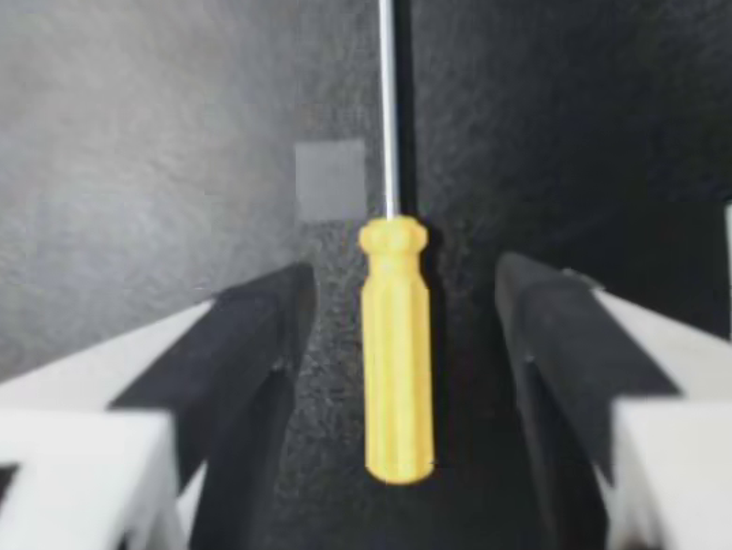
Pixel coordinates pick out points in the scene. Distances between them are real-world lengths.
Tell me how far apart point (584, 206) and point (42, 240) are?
0.150 meters

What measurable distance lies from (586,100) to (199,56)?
104 millimetres

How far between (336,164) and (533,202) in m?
0.053

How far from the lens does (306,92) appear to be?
23.2cm

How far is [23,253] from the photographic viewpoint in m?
0.248

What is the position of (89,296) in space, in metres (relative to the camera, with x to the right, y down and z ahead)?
(-0.078, 0.006, 0.246)

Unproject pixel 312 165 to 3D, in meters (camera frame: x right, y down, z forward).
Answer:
(-0.014, -0.029, 0.233)

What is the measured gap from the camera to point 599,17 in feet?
0.720

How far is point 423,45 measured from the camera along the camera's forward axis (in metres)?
0.227

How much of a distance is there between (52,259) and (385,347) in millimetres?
100

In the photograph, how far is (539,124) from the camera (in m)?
0.224

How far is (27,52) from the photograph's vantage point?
0.798ft

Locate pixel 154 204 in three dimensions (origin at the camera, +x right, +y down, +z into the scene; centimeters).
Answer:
(-5.8, -2.0, 24.1)

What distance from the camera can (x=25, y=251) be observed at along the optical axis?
0.248 m

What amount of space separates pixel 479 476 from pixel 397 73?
11.0cm

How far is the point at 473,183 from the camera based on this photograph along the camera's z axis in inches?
8.95

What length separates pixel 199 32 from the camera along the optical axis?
0.773 ft
